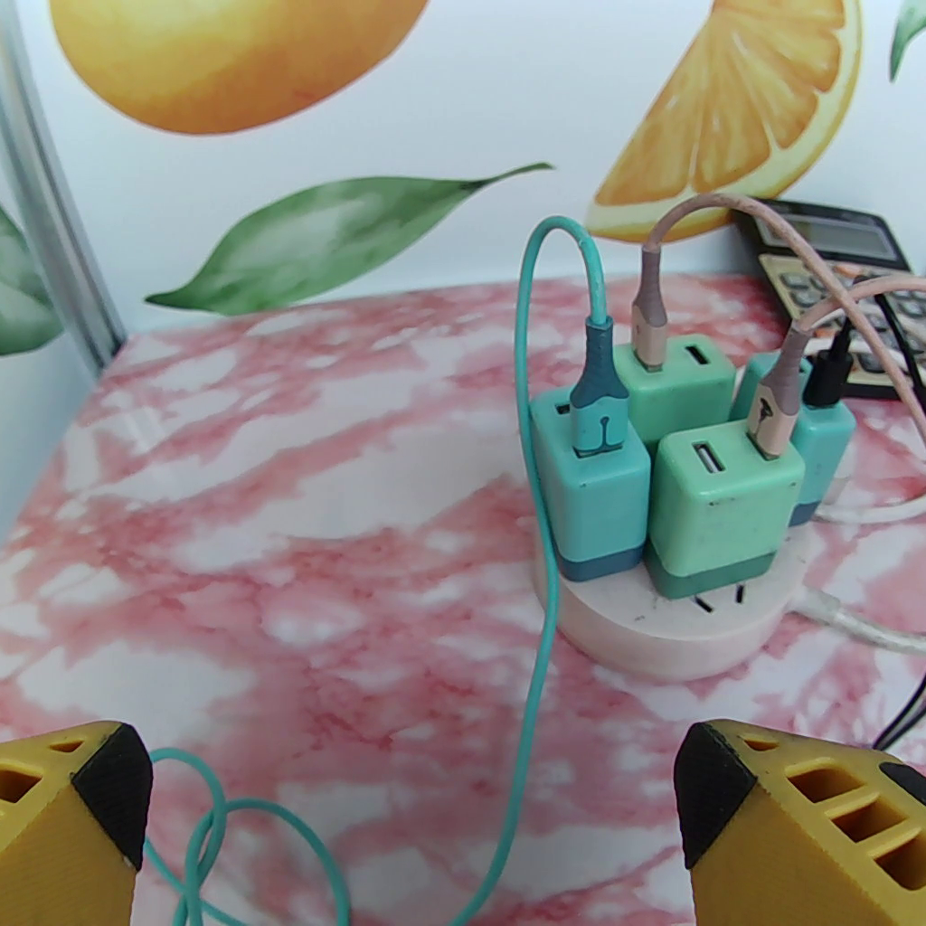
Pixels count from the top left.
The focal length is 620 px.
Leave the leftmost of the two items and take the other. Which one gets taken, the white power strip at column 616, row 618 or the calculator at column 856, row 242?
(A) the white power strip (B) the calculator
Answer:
B
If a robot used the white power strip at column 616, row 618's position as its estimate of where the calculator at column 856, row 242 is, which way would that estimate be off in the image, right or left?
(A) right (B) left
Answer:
B
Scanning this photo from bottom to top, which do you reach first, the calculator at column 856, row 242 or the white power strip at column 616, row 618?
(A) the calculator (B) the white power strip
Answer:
B
